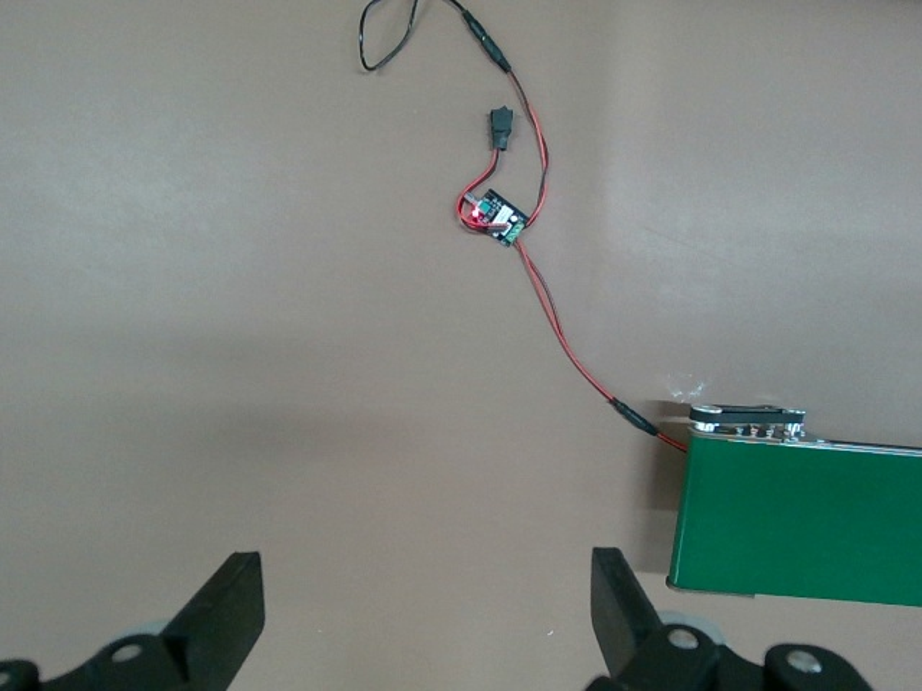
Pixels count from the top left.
Input: Estimate the sideways and vertical offset of the small circuit board located at (491, 209) from the gripper's line of sight.
[A] right by 35 mm, then down by 166 mm
[B] left by 35 mm, then down by 166 mm
[C] left by 35 mm, then up by 166 mm
[D] right by 35 mm, then up by 166 mm
Output: D
Input: What's the distance from my viewpoint to the small circuit board located at (491, 209)?
[A] 1072 mm
[B] 539 mm
[C] 4240 mm
[D] 2133 mm
Output: B
